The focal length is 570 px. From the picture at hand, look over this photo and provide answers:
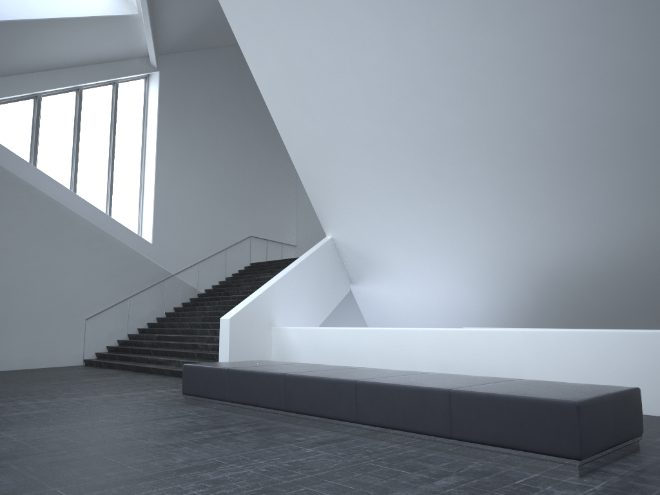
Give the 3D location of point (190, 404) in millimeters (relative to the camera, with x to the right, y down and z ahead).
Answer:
(-2005, 2255, 8213)

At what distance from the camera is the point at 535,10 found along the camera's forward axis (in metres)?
7.83

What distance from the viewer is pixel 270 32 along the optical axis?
11.6 m

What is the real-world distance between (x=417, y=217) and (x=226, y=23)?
38.8ft

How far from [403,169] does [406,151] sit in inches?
23.2

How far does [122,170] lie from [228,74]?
21.5 ft

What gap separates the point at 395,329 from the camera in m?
10.5

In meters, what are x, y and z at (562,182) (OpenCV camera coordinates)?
(4.00, -1.11, 9.83)

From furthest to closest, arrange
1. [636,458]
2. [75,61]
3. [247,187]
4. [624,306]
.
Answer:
[247,187] → [75,61] → [624,306] → [636,458]

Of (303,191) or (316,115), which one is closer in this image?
(316,115)

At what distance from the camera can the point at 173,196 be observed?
63.6 ft

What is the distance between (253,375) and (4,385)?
6358 mm

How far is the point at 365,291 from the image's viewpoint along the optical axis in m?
18.3

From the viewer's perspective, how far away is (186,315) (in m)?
17.9

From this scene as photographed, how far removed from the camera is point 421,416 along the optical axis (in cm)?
537

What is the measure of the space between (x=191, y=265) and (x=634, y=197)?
1460 centimetres

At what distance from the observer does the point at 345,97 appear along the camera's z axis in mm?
11694

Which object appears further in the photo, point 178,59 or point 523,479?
point 178,59

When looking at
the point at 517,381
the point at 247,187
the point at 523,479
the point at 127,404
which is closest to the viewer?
the point at 523,479

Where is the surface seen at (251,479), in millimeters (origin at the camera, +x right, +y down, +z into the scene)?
(-593, 1740, 4291)

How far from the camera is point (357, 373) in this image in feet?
22.5

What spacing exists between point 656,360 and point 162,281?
48.9 ft

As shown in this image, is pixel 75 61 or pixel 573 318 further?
pixel 75 61
